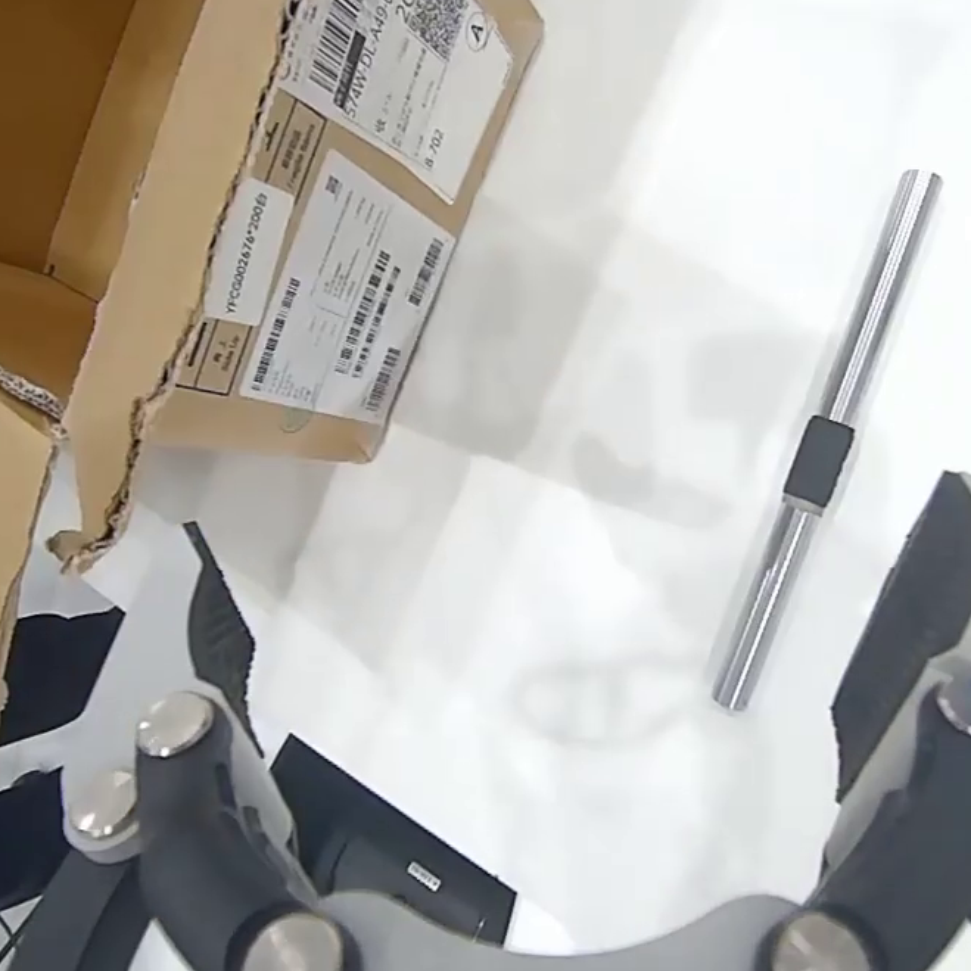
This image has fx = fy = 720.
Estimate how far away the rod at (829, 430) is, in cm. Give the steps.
True size: about 23.5 cm
Edge pixels: (728, 708), (923, 177)
Apparent size = sqrt((923 - 728)^2 + (708 - 177)^2) = 566 px
Depth = focal length * true size / apparent size = 720 * 23.5 / 566 = 29.9 cm
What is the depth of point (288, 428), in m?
0.31
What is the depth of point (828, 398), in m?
0.29
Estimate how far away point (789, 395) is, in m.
0.30
